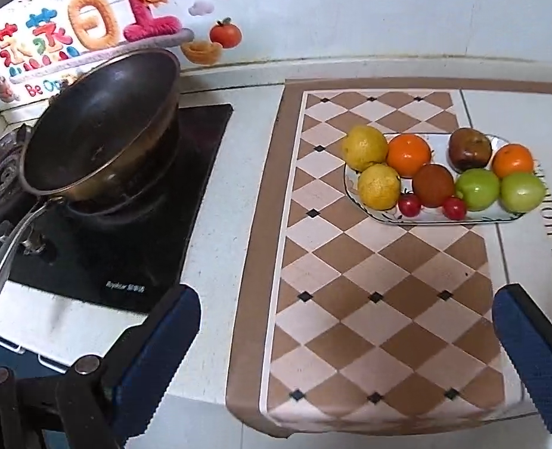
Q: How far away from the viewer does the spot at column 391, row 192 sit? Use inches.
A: 16.8 inches
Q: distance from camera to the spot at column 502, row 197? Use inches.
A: 15.3 inches
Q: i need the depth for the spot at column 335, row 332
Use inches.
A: 15.8 inches
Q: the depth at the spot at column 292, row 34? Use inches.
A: 23.1 inches
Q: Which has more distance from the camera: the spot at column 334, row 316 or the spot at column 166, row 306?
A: The spot at column 334, row 316
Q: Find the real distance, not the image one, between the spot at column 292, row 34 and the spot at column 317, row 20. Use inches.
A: 2.1 inches
